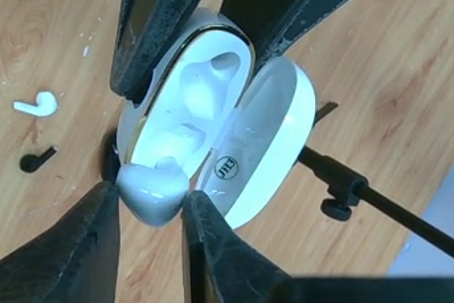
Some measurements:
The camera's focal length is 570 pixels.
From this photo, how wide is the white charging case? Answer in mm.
42 mm
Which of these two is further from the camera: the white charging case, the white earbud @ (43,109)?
The white earbud
